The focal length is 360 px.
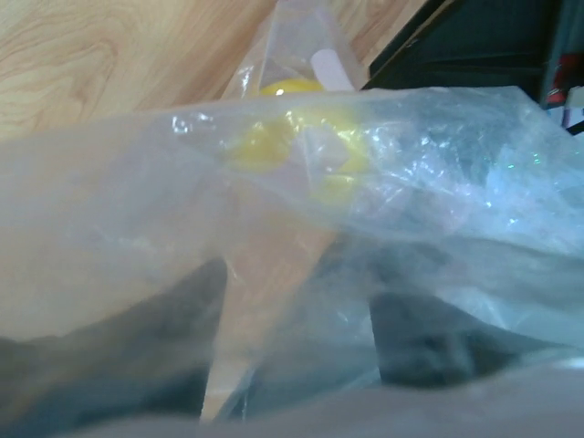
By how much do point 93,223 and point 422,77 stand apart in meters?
0.17

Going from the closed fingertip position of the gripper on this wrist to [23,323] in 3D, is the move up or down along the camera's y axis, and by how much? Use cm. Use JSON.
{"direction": "down", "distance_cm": 2.5}

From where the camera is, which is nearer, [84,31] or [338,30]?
[84,31]

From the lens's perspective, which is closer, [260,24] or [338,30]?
[260,24]

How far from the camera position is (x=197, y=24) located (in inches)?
7.52

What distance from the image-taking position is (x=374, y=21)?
0.25 meters

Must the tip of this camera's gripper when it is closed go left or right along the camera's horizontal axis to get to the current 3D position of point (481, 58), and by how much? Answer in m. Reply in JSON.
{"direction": "right", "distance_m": 0.079}

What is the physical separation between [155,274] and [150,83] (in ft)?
0.32

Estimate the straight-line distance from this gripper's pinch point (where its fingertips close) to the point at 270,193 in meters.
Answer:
0.06

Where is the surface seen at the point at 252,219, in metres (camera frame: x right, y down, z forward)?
(-0.025, -0.001, 0.196)

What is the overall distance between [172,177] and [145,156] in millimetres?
16

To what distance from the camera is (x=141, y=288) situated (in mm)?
171

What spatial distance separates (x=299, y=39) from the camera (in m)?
0.22

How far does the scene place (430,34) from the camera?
5.86 inches

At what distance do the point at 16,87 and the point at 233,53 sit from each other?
10.5 cm

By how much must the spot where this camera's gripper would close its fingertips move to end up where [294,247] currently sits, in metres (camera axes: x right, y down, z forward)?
(-0.001, -0.005, 0.055)

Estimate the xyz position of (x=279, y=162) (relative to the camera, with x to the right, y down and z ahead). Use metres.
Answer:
(-0.010, -0.033, 0.200)

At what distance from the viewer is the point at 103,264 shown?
0.17 m

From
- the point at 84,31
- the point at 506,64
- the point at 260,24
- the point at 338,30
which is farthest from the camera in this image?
the point at 338,30

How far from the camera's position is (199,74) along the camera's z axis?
0.19 metres

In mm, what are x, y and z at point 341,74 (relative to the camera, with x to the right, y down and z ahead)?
(29, -97, 234)

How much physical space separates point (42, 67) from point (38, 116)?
2.2cm

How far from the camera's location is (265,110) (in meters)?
0.20

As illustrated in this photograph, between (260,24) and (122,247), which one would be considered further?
(260,24)

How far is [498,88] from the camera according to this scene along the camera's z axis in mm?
155

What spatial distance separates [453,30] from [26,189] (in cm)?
19.6

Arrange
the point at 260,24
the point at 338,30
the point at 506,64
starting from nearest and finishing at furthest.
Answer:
the point at 506,64 < the point at 260,24 < the point at 338,30
